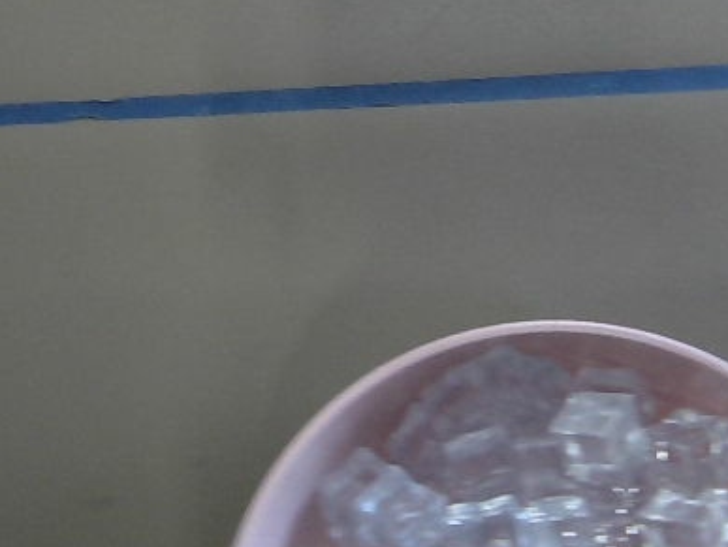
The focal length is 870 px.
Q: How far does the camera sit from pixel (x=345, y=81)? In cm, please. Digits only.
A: 37.0
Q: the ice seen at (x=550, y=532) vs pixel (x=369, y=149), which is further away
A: pixel (x=369, y=149)
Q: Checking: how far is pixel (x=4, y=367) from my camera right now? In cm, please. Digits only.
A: 38.7
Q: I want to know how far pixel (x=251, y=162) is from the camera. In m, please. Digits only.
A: 0.374
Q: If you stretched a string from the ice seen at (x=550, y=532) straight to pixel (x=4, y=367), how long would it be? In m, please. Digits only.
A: 0.244
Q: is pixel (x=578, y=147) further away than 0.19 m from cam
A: yes
